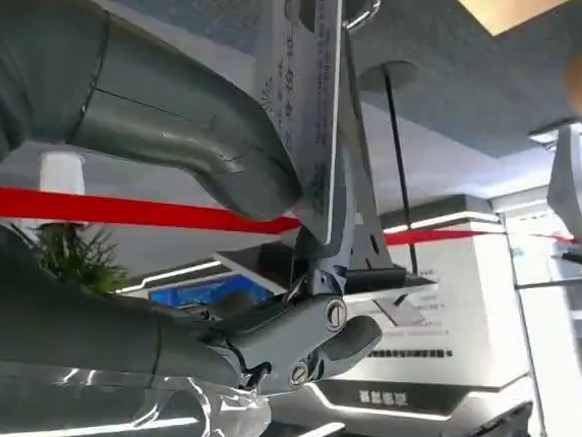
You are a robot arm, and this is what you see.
**Question:** Would you say the spot at pixel (x=367, y=411) is behind the spot at pixel (x=119, y=3), depth-wise, from the camera's view?
**Answer:** yes

**Question:** How far does the camera sit from the spot at pixel (x=580, y=279) in feet? Roughly is fine.
**Answer:** 16 ft

**Question:** How far into the scene is the spot at pixel (x=528, y=158), counting from the camera in feet? Roughly is fine.
**Answer:** 12 ft

**Question:** Where along the depth axis is the spot at pixel (x=577, y=319), counting from the camera in feet? Roughly is fine.
**Answer:** 16 ft

